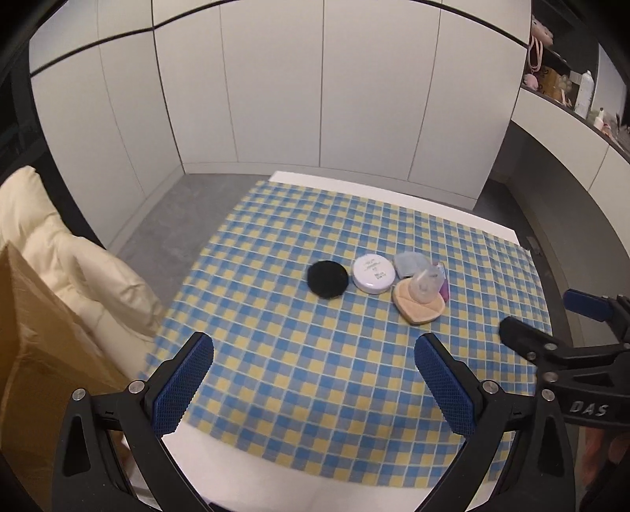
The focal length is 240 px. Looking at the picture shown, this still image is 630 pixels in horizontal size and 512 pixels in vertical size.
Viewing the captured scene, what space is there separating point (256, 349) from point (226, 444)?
0.114 m

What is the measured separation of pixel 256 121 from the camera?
1031mm

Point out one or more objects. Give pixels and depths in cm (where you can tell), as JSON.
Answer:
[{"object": "brown cardboard box", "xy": [36, 355]}, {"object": "white round compact", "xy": [373, 273], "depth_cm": 30.0}, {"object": "clear plastic case", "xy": [425, 286]}, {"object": "blue-and-yellow checked cloth", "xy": [299, 355], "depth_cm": 25.0}, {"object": "beige heart-shaped sponge", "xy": [417, 309], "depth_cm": 26.7}, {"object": "black round puff", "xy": [328, 279], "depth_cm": 30.0}]

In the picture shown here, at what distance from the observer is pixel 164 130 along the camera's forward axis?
40.83 inches

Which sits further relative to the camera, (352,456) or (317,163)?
(317,163)

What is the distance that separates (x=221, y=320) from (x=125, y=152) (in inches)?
45.96

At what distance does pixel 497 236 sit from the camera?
378 mm

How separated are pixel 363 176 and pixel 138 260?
1206 millimetres

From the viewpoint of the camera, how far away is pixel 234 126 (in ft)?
3.505

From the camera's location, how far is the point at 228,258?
13.03 inches

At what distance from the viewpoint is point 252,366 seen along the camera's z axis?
0.788 feet

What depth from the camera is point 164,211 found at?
112.3 centimetres

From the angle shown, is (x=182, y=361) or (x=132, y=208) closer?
(x=182, y=361)

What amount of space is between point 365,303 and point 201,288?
0.708 ft

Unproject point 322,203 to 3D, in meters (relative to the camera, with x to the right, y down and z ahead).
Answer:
(0.016, -0.108, 0.409)

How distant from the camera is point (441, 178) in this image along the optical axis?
107.4 centimetres

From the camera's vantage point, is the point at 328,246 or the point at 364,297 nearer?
the point at 364,297

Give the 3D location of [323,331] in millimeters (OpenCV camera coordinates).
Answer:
(11, 74, 269)
